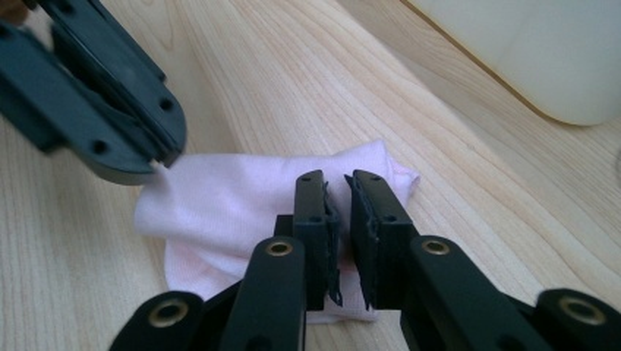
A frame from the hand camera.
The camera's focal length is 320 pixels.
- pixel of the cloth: 242,201
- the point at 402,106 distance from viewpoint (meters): 0.169
